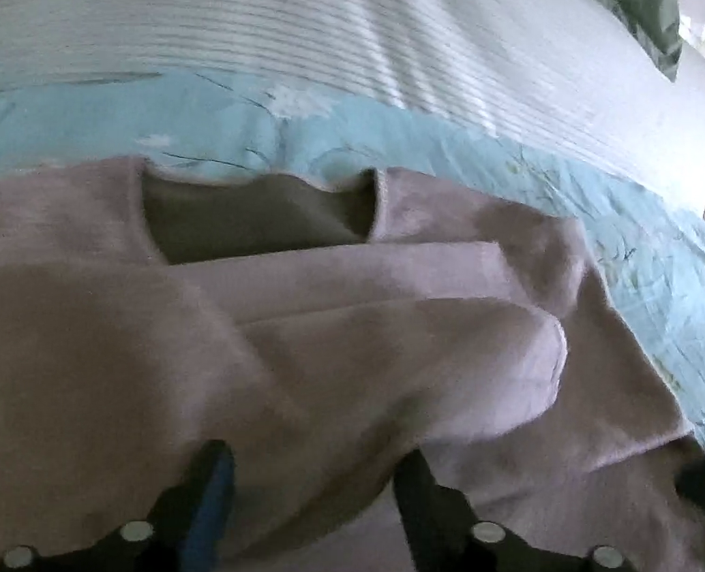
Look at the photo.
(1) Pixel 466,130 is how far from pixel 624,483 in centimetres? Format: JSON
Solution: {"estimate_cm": 36.6}
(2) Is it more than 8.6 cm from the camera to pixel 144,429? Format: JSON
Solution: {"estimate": true}
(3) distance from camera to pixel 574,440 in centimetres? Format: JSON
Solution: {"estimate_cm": 17.6}
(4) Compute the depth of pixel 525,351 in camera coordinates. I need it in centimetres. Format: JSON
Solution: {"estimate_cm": 14.7}
